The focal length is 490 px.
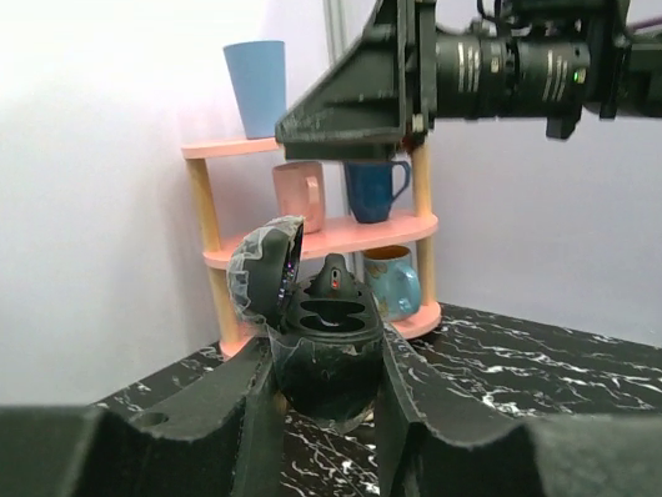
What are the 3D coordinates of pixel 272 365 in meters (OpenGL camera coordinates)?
(-0.013, -0.025, -0.105)

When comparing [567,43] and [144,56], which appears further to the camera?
[144,56]

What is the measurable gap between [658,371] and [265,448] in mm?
758

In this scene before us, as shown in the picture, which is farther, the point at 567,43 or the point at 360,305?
the point at 567,43

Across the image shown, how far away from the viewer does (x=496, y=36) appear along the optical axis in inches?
12.50

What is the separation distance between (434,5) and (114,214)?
0.597m

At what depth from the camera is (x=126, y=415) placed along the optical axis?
70.5 cm

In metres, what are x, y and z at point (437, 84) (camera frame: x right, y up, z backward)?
(0.067, 0.103, -0.308)

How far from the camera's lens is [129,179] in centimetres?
75.1

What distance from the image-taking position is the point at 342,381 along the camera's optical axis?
0.105 metres

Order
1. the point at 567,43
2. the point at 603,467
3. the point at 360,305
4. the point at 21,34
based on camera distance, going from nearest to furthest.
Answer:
the point at 603,467, the point at 360,305, the point at 567,43, the point at 21,34

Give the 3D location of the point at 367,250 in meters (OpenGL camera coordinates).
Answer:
(0.063, -0.004, -0.837)

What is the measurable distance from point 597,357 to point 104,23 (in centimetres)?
86.6

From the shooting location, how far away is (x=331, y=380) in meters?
0.104

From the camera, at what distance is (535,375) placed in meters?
0.690

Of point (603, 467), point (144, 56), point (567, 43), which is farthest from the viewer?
point (144, 56)

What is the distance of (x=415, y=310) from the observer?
0.820m

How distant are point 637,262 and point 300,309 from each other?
2.696ft

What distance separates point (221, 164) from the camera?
875 mm

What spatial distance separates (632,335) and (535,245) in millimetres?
218

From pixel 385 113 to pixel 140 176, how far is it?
22.54 inches

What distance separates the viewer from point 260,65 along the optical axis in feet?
2.229

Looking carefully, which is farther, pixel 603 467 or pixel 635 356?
pixel 635 356
